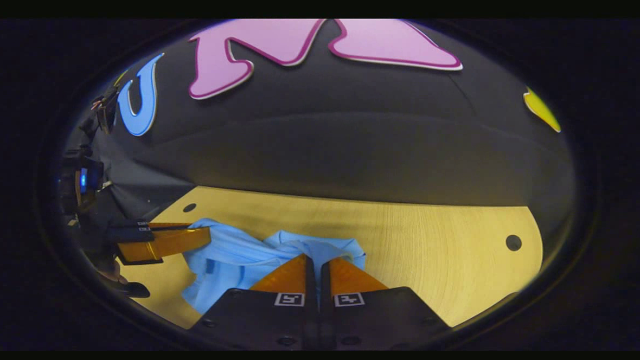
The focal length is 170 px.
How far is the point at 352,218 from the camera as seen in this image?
0.332 m

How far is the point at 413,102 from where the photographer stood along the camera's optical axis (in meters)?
0.147

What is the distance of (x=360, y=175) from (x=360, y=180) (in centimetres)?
1.9

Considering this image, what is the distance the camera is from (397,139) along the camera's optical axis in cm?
20.2

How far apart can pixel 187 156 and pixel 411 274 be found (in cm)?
60.8

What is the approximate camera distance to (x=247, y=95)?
0.595 ft

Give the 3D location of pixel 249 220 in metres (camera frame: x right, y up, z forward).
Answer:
(-0.174, -0.109, 0.364)

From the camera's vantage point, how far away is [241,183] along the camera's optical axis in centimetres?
42.8

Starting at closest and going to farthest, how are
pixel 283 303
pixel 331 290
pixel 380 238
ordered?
pixel 283 303, pixel 331 290, pixel 380 238

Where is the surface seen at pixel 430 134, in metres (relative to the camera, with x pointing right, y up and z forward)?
(0.152, 0.076, 0.175)

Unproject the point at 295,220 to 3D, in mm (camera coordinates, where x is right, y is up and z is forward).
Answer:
(-53, -100, 351)

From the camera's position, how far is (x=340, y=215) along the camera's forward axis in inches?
13.58

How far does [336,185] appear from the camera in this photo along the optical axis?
33.9 centimetres

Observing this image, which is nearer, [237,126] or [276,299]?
[276,299]

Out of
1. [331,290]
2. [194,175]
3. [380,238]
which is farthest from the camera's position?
[194,175]

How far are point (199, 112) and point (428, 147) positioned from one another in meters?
0.384

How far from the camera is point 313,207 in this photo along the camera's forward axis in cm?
37.9

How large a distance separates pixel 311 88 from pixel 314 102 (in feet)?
0.078

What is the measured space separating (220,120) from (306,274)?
286mm

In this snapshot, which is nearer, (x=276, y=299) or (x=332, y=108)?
(x=276, y=299)

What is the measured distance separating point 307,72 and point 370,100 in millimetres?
83

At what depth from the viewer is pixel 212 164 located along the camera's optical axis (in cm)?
35.5

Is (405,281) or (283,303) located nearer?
(283,303)
